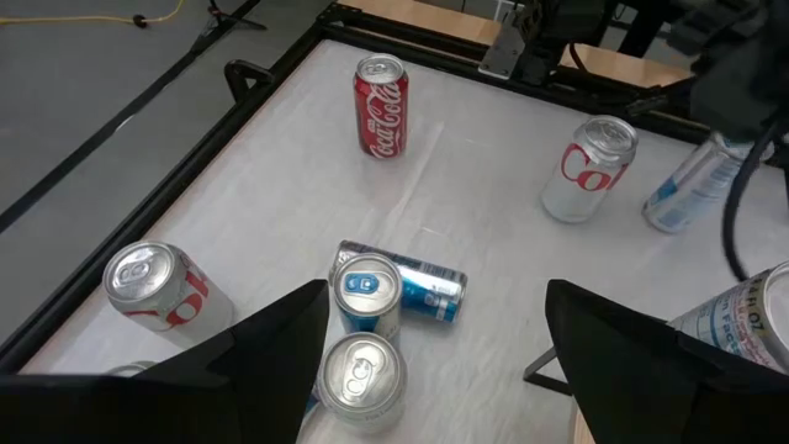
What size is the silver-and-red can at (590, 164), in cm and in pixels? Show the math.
Physical size: about 13.1 cm
Edge pixels: (555, 219), (621, 119)
Size in the image = sqrt((621 - 555)^2 + (219 - 119)^2) = 120 px
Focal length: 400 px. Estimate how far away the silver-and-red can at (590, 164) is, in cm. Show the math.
Depth = focal length * physical size / size in the image = 400 * 13.1 / 120 = 43.7 cm
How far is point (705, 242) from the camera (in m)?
0.477
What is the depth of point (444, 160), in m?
0.538
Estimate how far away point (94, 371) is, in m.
0.386
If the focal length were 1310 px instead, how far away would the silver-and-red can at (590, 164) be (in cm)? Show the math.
Depth = focal length * physical size / size in the image = 1310 * 13.1 / 120 = 143.0 cm
